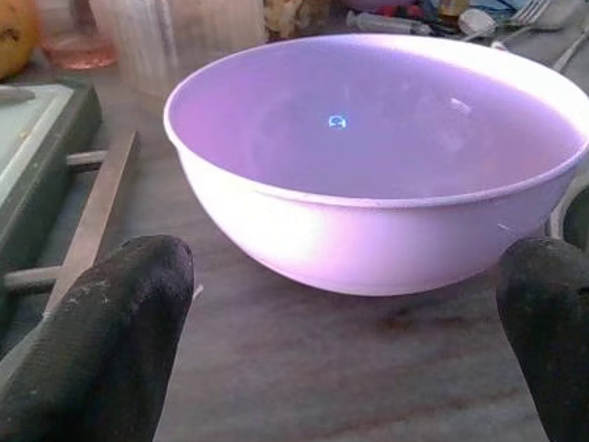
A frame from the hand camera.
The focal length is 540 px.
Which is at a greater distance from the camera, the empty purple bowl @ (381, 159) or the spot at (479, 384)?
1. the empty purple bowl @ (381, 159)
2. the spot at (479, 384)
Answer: 1.
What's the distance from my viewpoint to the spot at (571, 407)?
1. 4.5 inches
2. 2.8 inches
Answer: 2.
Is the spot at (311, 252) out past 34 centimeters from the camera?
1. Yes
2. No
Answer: 2.
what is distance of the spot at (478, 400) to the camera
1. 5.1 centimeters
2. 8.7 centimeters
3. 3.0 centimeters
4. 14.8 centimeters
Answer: 4.
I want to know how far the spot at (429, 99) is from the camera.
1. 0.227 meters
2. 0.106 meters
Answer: 1.
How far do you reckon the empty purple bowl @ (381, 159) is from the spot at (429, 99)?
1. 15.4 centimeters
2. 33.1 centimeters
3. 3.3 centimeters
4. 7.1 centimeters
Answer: 3.
